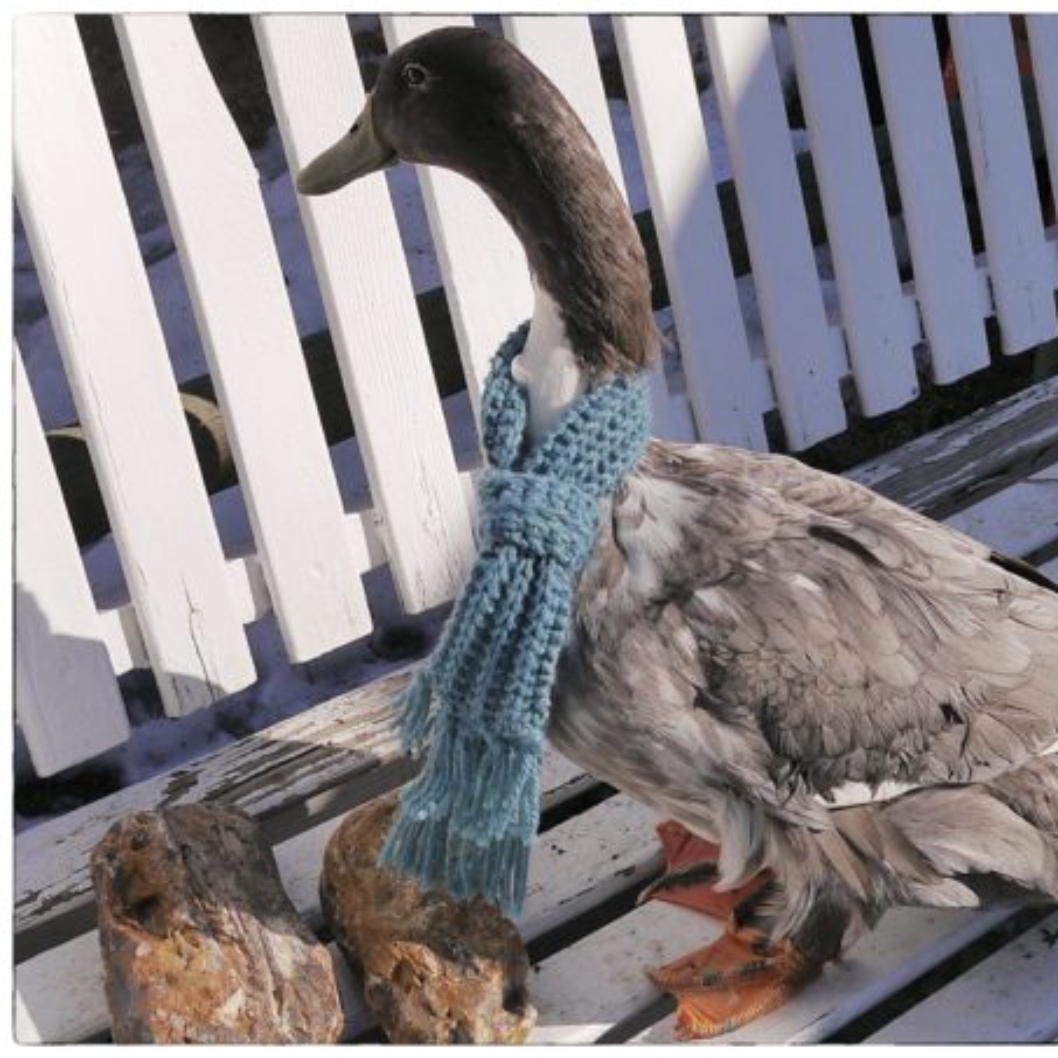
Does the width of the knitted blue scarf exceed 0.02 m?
yes
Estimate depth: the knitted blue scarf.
1.26 m
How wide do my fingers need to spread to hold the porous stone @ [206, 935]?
0.10 m
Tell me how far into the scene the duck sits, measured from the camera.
1.27 m
